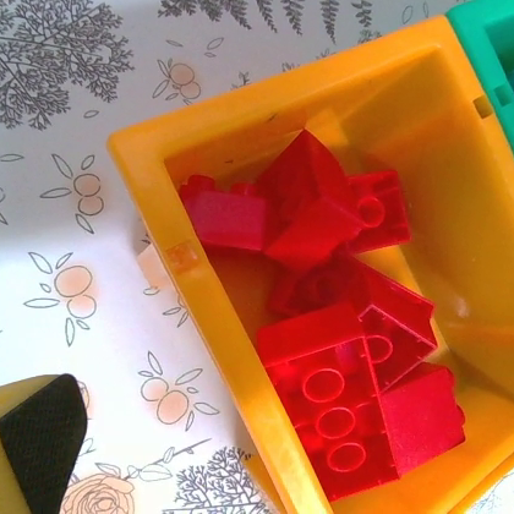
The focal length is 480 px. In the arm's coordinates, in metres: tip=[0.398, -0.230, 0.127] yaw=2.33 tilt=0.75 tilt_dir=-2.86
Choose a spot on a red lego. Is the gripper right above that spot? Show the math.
Red lego: pixel (315, 354)
Going straight down, the gripper lands at: (266, 378)
Gap right in the image: about 0.020 m
Gap up in the image: about 0.005 m
Image right, in the arm's axes = (cos(yaw), sin(yaw)) = (cos(2.33), sin(2.33)) = (-0.688, 0.725)
Image up, in the arm's axes = (-sin(yaw), cos(yaw)) = (-0.725, -0.688)
Move = gap right * image right + gap up * image up = 0.020 * (-0.688, 0.725) + 0.005 * (-0.725, -0.688) = (-0.017, 0.011) m
New position = tip + move = (0.398, -0.230) + (-0.017, 0.011) = (0.381, -0.219) m
Distance to move = sqrt((-0.017)^2 + 0.011^2) = 0.02025 m
Lined up (within 0.02 m)? 0.02025 >= 0.02, so no
